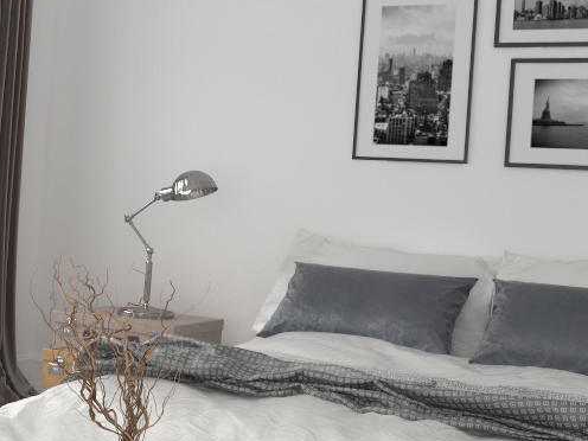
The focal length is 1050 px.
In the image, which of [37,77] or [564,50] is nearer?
[564,50]

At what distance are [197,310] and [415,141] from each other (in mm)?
1401

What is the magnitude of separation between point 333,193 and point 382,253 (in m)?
0.49

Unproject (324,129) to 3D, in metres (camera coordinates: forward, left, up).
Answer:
(5.14, -0.14, 0.44)

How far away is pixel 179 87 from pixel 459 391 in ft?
9.57

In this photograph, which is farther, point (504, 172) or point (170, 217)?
point (170, 217)

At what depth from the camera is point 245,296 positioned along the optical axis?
5274 millimetres

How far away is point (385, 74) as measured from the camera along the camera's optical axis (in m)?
5.03

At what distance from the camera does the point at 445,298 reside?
4.37 metres

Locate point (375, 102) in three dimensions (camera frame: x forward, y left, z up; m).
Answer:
(5.04, -0.38, 0.56)

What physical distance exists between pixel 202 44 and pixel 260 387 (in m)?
2.63

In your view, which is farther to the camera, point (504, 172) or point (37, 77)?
point (37, 77)

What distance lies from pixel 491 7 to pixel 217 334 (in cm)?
198

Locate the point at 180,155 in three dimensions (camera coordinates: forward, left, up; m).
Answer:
(5.43, 0.59, 0.34)

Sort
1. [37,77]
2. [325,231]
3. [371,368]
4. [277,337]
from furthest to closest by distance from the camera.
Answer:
1. [37,77]
2. [325,231]
3. [277,337]
4. [371,368]

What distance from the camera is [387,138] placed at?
502 centimetres

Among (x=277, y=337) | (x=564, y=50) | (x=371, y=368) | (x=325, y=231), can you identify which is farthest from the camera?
(x=325, y=231)

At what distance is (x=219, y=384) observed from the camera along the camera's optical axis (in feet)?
10.7

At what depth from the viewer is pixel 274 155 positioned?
5235 millimetres

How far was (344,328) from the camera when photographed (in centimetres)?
435

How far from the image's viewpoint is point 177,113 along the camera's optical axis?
5445 mm

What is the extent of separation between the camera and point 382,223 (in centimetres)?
502

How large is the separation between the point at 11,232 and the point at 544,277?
8.76ft
